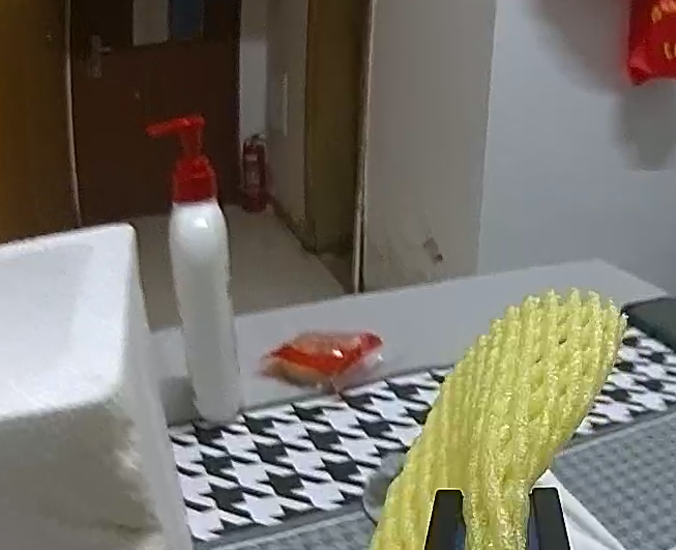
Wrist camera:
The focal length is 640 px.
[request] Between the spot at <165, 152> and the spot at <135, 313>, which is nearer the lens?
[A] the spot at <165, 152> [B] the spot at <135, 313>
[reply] [B] the spot at <135, 313>
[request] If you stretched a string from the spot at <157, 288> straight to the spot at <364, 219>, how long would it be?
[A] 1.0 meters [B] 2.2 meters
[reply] [A] 1.0 meters
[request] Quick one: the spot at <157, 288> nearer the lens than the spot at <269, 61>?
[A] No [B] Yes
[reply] [B] Yes
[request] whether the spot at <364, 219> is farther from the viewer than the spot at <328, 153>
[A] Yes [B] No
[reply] [B] No
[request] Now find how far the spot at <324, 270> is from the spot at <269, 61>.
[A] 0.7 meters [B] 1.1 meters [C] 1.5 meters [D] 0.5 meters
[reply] [C] 1.5 meters
